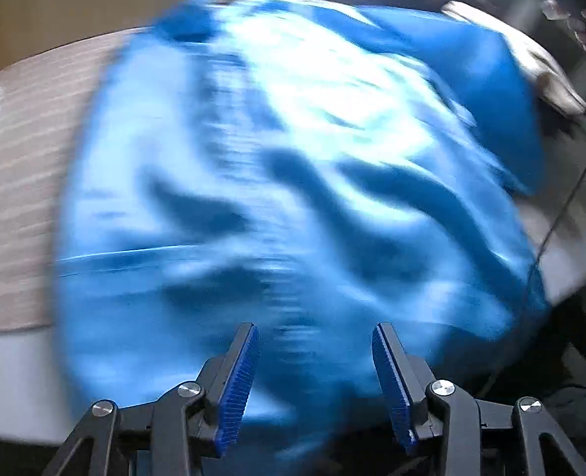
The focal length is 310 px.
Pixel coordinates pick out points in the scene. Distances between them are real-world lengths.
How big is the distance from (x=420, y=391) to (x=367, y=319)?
12.2 cm

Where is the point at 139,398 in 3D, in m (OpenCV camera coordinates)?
(-0.084, 0.083, 0.131)

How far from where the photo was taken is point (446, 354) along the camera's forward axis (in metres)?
0.202

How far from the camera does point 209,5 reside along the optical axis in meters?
0.381

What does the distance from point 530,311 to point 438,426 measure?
10.00 inches

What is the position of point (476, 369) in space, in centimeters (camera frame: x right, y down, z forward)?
(15.9, 11.5, 21.4)

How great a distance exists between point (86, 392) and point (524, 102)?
0.572m

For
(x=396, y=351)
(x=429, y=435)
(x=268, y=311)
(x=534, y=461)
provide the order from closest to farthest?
(x=534, y=461)
(x=429, y=435)
(x=396, y=351)
(x=268, y=311)

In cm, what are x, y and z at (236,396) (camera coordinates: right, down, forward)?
(-1.8, 4.8, 8.3)

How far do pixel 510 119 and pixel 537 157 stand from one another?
73 millimetres

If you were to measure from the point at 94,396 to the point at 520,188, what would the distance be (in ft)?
1.707

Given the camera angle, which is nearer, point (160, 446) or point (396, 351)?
point (160, 446)

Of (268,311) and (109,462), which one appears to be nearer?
(109,462)

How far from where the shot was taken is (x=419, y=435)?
2.35 inches

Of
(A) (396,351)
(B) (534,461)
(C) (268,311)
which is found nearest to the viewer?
(B) (534,461)

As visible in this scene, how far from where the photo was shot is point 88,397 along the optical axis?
4.77 inches

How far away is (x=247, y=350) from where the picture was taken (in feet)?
0.329

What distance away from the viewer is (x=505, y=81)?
33.0cm

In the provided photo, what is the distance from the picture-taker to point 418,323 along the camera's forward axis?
0.202m

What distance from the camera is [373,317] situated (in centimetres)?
19.4

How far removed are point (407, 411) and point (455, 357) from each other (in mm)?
178

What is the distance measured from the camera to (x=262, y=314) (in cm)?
17.4

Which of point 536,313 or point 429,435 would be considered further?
point 536,313
